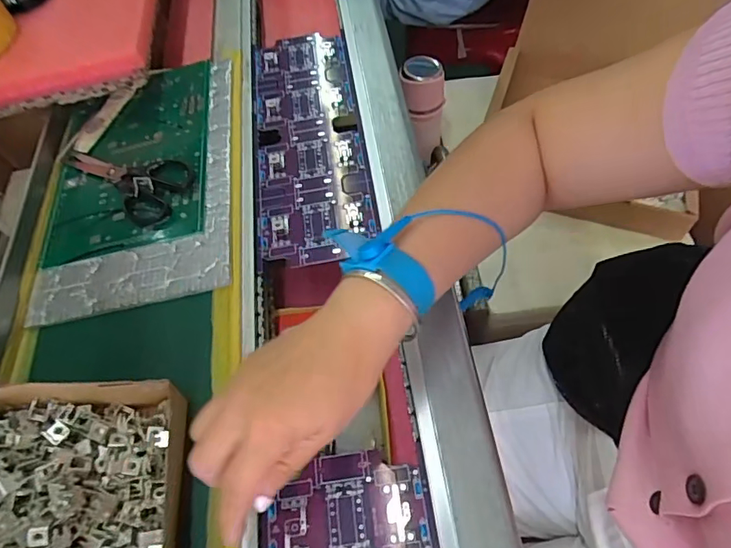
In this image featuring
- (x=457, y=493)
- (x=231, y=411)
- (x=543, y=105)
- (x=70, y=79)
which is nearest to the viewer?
(x=231, y=411)

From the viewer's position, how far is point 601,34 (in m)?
0.993

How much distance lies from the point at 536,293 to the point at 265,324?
35.9 centimetres

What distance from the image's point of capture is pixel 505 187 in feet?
1.170

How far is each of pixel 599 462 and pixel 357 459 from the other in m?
0.217

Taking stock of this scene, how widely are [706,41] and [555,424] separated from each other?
0.339m

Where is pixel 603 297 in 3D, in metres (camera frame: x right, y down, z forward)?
(0.220, 0.022, 0.456)

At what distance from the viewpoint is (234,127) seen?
49.9 cm

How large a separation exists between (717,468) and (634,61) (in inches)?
9.11

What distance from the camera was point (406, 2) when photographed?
98.4 centimetres

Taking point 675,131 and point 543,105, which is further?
point 543,105

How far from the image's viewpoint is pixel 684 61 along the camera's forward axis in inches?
9.94

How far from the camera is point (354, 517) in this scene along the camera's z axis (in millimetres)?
320

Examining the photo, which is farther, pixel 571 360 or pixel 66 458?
pixel 571 360

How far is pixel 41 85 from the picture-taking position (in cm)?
50.3

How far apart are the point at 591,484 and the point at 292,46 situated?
556 millimetres

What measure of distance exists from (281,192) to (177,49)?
0.430 metres

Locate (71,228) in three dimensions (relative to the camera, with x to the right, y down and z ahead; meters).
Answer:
(-0.275, -0.042, 0.461)

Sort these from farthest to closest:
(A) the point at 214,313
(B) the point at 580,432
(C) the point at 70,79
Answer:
(C) the point at 70,79
(B) the point at 580,432
(A) the point at 214,313

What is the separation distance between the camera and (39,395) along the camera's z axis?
32.5 centimetres

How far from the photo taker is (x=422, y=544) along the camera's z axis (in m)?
0.308

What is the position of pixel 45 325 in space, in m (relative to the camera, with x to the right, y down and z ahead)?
(-0.271, 0.044, 0.417)

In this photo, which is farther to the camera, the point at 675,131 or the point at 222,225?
the point at 222,225
